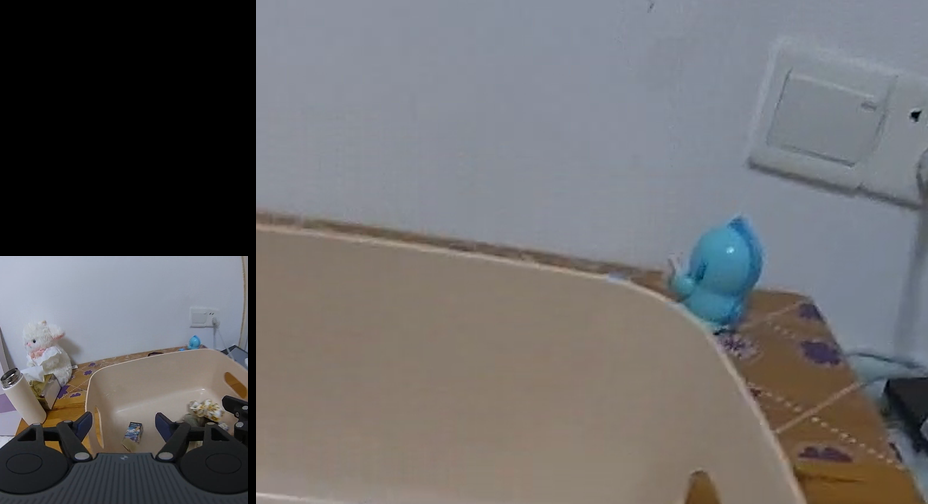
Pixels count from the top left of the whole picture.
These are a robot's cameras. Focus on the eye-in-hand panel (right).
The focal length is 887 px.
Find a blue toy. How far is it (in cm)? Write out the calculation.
Pixel: (721, 273)
Opposite edges: (692, 247), (751, 292)
Apparent size = sqrt((751 - 692)^2 + (292 - 247)^2) = 74 px
Physical size: about 4.5 cm
Distance = focal length * physical size / apparent size = 887 * 4.5 / 74 = 53.9 cm
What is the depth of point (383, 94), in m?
0.548
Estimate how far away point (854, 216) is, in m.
0.589
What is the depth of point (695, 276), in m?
0.529
